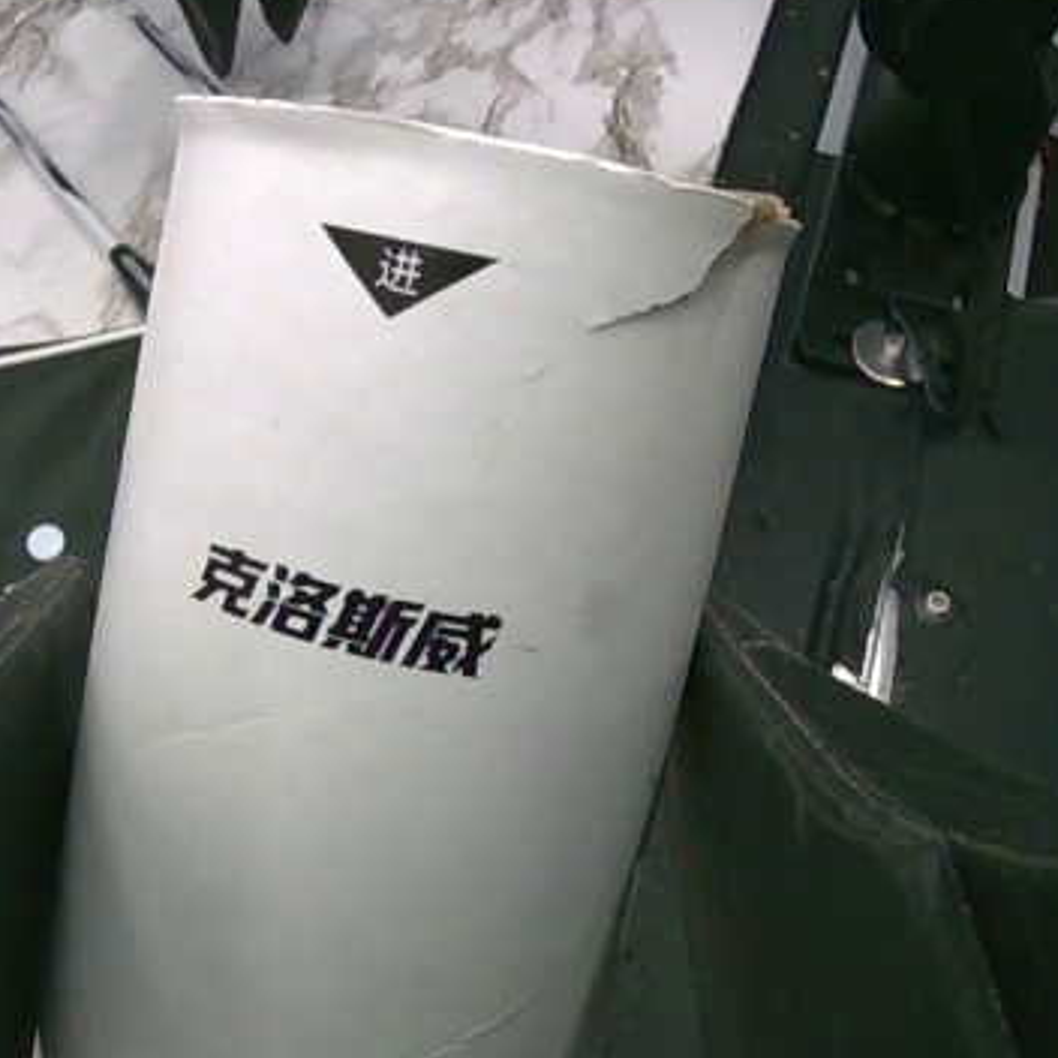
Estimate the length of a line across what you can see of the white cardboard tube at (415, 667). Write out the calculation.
Actual size ≈ 5.5 cm
Edge pixels: (100, 615), (675, 710)
Size in the image = √((675 − 100)² + (710 − 615)²) = 583 px
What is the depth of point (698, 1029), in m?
0.317
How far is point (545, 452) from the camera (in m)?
0.094
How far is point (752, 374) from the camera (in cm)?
10.9
